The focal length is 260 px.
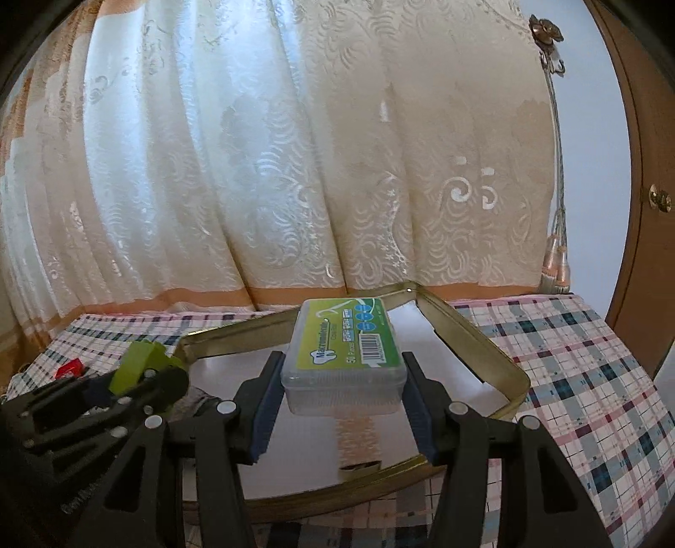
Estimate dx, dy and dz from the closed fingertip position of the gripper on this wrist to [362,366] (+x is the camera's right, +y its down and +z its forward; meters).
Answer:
(0.008, -0.006, -0.029)

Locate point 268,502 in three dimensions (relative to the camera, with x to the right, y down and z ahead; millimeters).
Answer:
(-40, 116, 102)

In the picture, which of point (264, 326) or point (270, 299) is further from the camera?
point (270, 299)

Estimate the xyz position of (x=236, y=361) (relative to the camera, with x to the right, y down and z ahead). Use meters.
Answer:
(-0.118, 0.081, 0.271)

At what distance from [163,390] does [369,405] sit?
0.347 ft

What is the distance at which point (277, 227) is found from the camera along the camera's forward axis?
0.318 meters

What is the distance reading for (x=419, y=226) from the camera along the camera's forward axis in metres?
0.299

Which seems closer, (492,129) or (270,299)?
(492,129)

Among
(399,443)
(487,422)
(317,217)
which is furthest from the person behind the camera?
(317,217)

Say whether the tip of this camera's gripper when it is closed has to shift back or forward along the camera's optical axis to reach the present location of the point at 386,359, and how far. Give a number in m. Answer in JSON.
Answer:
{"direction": "back", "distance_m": 0.025}

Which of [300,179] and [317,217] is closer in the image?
[300,179]

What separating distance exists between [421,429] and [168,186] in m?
0.393

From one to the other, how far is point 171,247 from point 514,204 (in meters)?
0.512

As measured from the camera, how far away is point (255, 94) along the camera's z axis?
22.3 centimetres

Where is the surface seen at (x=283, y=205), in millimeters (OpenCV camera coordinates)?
(-69, -103, 300)

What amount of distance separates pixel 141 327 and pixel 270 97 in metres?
0.437

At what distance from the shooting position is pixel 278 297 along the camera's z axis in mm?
383

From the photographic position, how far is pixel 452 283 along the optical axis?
32.9 centimetres

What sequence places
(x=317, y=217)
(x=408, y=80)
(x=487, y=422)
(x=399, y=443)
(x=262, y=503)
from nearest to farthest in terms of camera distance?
(x=487, y=422), (x=262, y=503), (x=399, y=443), (x=408, y=80), (x=317, y=217)

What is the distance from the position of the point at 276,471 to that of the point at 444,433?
154mm

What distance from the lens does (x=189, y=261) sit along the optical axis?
362 mm

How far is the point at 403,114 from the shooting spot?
22.8cm

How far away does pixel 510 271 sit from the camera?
1.024 feet

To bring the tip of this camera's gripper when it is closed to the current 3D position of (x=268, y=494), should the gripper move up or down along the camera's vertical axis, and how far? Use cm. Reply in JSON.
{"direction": "down", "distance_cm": 11.2}

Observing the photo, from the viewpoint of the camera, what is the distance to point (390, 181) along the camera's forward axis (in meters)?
0.274

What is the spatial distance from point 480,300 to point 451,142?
0.705ft

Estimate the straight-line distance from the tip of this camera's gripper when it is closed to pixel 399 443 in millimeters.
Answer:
102
